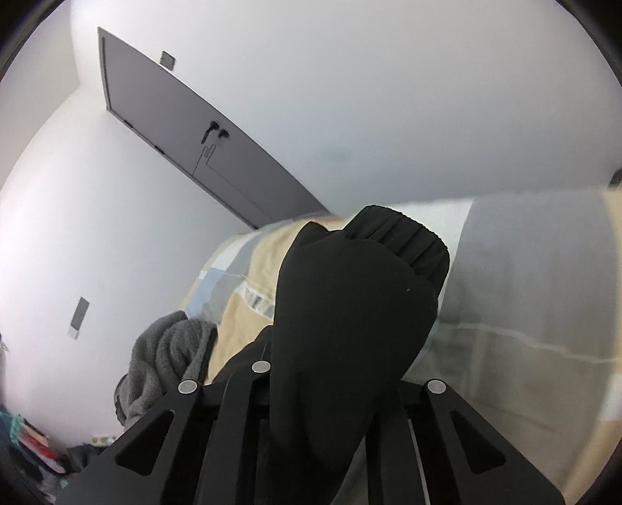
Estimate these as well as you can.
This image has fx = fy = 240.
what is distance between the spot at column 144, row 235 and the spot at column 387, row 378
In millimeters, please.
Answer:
About 1797 mm.
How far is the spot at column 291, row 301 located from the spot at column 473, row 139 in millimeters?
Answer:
I'd say 658 mm.
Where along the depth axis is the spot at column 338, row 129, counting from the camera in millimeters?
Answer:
Maybe 678 mm.
